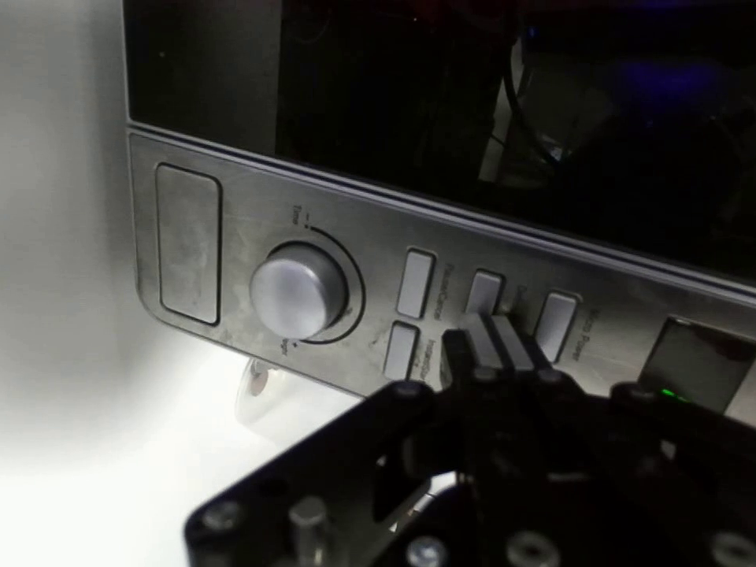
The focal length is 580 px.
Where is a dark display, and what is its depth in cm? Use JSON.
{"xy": [701, 359], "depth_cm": 15.8}
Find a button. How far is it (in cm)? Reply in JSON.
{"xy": [417, 270], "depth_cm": 17.8}
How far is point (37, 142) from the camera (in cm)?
18.4
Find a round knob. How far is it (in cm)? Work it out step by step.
Position in the image: (298, 282)
Endpoints: (265, 325), (332, 259)
Size in the image = sqrt((332 - 265)^2 + (325 - 259)^2) = 94 px
True size ≈ 3.2 cm
Distance from the camera = focal length * true size / size in the image = 580 * 3.2 / 94 = 19.7 cm
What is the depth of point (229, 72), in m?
0.17
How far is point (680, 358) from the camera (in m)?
0.16
